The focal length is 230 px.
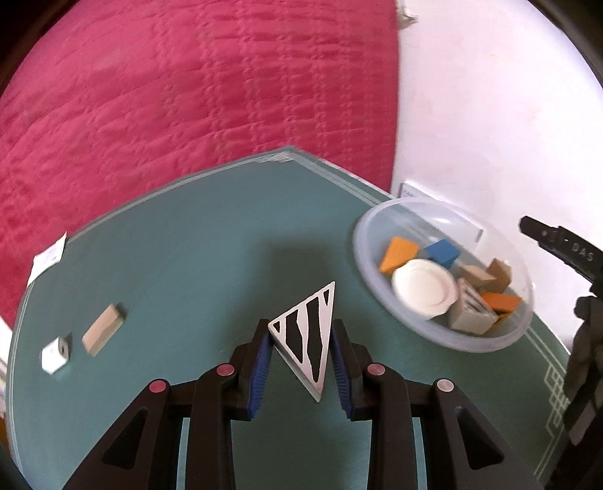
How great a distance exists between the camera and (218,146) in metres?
0.504

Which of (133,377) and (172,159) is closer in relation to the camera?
(133,377)

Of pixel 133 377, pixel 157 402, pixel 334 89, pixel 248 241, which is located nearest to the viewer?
pixel 157 402

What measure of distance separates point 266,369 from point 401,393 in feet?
0.194

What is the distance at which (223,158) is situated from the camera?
0.529 m

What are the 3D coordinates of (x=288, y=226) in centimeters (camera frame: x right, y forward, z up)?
(-2.0, 30.6, 5.2)

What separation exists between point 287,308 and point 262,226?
13.8 cm

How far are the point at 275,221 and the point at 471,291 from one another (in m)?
0.255

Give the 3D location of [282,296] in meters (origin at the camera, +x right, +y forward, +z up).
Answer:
(-0.020, 0.224, -0.031)

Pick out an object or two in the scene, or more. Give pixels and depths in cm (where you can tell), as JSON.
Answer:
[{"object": "pink quilted cover", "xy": [189, 94], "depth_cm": 38.2}, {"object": "green table", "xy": [189, 264], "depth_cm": 26.2}, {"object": "small white cube", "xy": [55, 354]}, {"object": "wooden block", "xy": [103, 330]}, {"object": "paper tag", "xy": [49, 260]}, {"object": "clear plastic bowl", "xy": [362, 260]}]

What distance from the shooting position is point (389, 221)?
0.280 meters

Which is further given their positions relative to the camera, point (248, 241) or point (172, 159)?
point (172, 159)

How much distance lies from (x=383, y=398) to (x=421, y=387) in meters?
0.020

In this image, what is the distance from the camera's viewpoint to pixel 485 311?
0.160 m

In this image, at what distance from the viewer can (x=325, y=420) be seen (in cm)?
14.1

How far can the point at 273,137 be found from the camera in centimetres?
56.6

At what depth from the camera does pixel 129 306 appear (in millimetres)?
216

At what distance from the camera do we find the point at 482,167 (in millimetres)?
556
